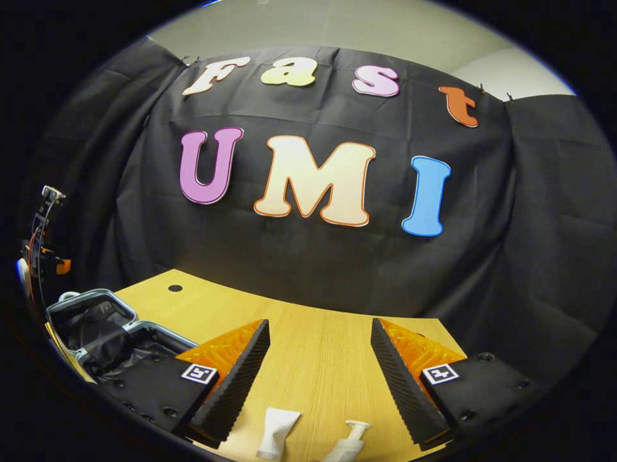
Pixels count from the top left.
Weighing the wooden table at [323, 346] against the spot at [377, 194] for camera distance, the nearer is the wooden table at [323, 346].
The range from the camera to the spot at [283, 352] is 45.7 centimetres.
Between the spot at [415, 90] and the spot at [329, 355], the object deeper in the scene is the spot at [415, 90].
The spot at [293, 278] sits 74.9 centimetres from the camera.
